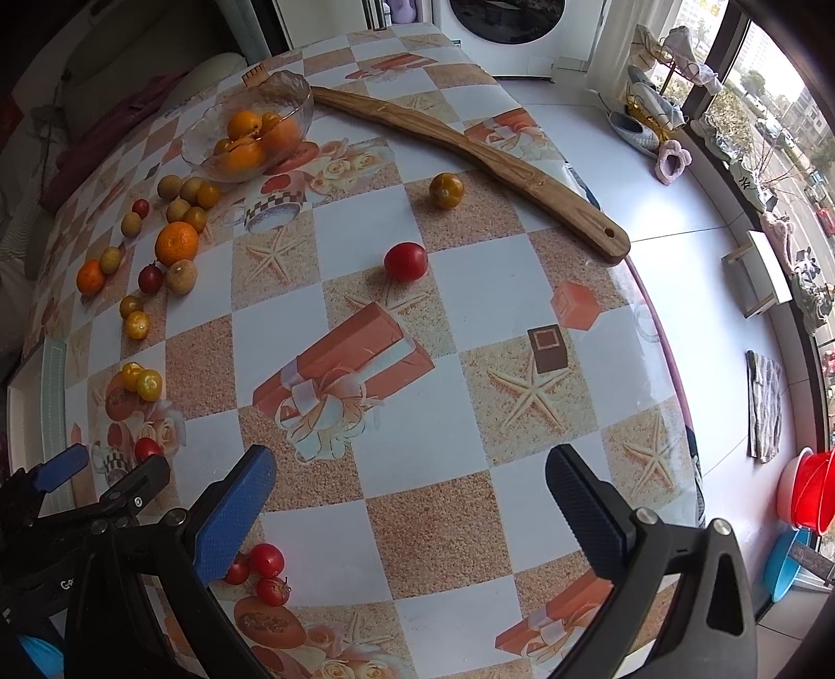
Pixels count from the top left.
the red tomato at (x=406, y=260) grip opening	1.0 inches
farther object (the red tomato at (x=406, y=260) | the long wooden stick at (x=469, y=152))	the long wooden stick
